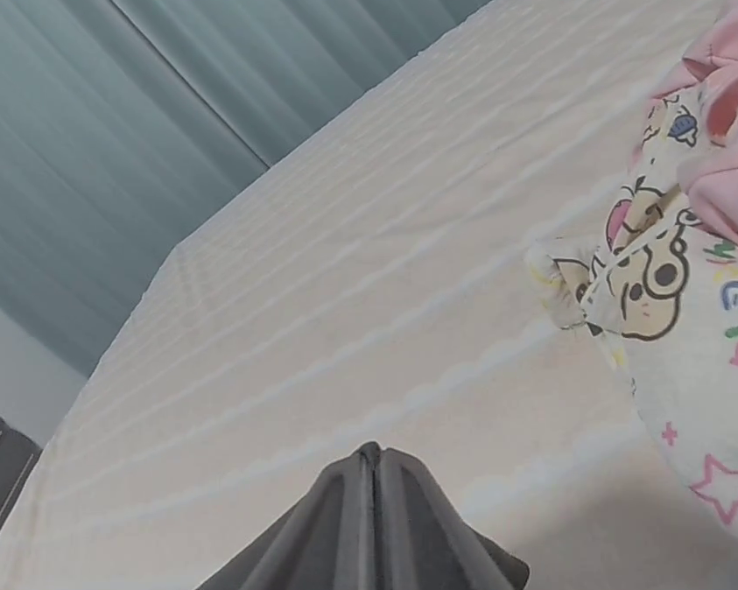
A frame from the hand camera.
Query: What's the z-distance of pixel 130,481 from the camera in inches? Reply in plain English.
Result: Pixel 130,481 lies at roughly 17.9 in from the camera.
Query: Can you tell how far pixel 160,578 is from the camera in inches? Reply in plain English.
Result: Looking through the camera, pixel 160,578 is about 12.3 in away.
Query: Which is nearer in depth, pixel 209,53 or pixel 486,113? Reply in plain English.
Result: When pixel 209,53 and pixel 486,113 are compared by distance to the camera, the closer is pixel 486,113.
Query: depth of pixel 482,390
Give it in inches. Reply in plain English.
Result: The depth of pixel 482,390 is 9.9 in.
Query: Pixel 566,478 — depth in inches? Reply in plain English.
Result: The range from the camera to pixel 566,478 is 7.4 in.
